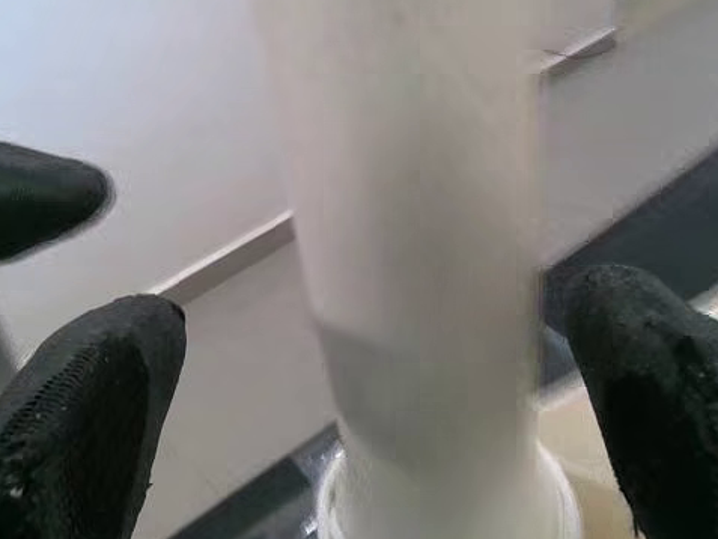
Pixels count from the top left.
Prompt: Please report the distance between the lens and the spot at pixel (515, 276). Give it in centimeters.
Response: about 9.9 centimeters

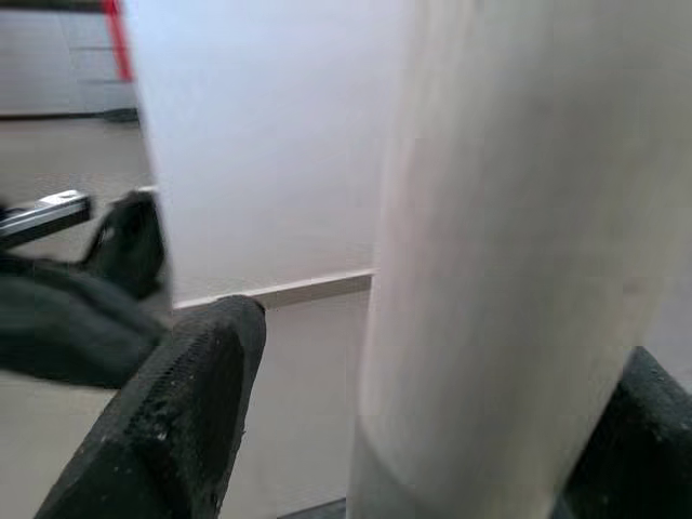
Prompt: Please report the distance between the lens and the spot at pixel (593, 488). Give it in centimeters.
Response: about 6.9 centimeters

